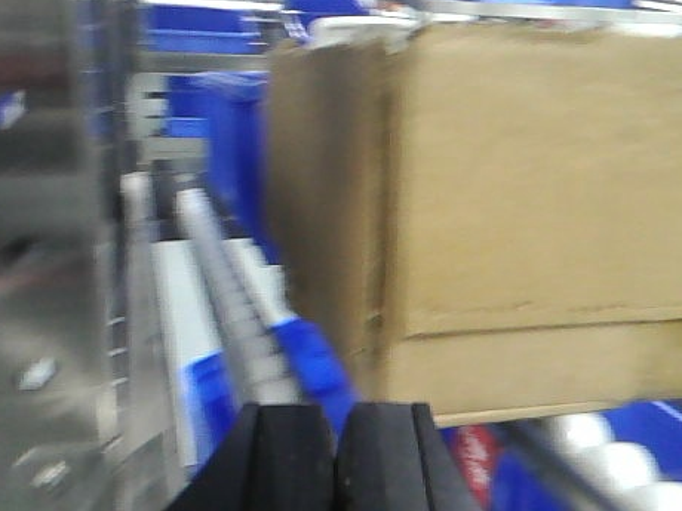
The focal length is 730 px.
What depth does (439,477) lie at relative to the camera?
0.290 feet

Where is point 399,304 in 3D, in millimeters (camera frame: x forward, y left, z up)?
(330, -26, -22)

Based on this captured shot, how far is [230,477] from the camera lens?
8.7 centimetres

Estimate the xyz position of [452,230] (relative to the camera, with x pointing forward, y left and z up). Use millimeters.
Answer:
(323, -49, 11)

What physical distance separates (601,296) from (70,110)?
25.5cm

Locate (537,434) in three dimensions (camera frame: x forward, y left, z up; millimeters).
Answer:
(373, -99, -90)

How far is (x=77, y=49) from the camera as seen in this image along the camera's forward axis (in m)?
0.23

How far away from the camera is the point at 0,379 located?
246 millimetres

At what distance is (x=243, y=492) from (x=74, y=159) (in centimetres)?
17.5

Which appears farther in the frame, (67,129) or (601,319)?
(601,319)

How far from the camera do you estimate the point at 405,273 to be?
0.32 meters

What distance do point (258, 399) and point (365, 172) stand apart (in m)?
0.17

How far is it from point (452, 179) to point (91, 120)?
6.02 inches

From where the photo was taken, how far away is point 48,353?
0.815 feet

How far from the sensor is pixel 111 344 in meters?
0.26

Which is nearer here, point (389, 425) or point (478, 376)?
point (389, 425)

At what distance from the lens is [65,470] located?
273 mm

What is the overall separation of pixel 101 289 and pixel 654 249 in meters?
0.26

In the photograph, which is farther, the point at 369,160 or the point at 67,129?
the point at 369,160

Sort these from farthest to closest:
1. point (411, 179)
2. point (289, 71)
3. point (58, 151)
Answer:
point (289, 71), point (411, 179), point (58, 151)

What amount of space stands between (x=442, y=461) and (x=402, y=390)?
0.819ft

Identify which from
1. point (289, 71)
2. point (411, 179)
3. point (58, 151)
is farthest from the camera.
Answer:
point (289, 71)

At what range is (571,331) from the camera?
359 millimetres
